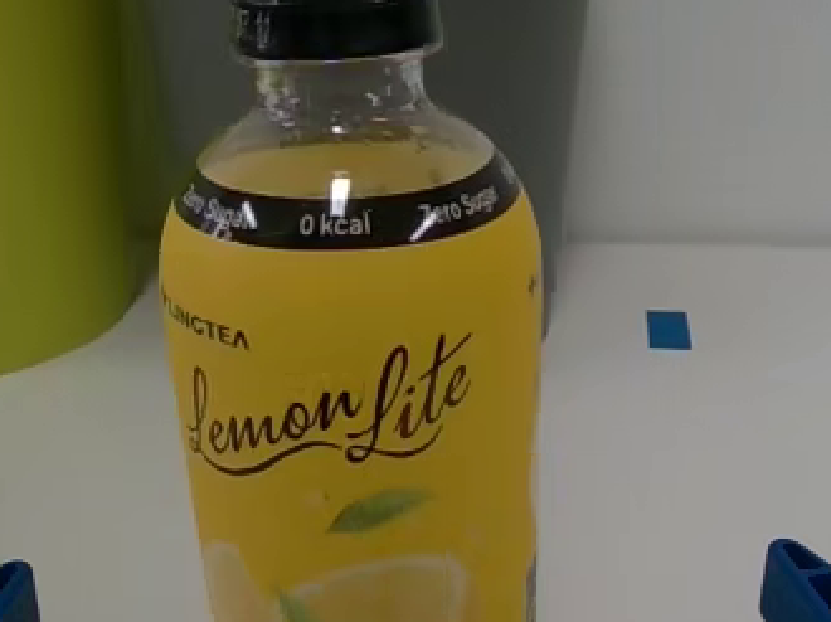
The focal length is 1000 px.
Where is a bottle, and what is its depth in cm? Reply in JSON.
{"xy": [361, 472], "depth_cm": 14.4}
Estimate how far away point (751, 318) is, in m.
0.465
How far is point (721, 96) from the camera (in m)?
0.515
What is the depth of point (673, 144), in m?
0.529
